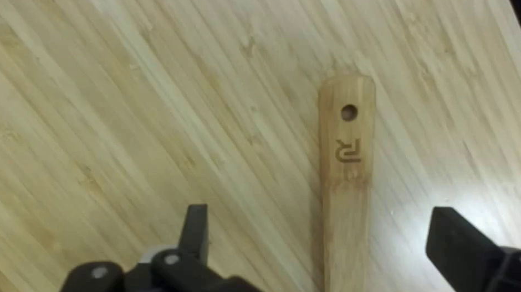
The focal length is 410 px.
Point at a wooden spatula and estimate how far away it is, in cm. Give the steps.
Pixel: (347, 92)
Edge pixels: (322, 191), (370, 191)
Size in pixels = 370 - 322 = 48 px
Actual size ≈ 2.4 cm
Distance from the camera = focal length * actual size / size in pixels = 410 * 2.4 / 48 = 20.5 cm
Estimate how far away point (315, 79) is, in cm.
19.3
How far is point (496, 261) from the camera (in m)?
0.123
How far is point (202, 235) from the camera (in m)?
0.131
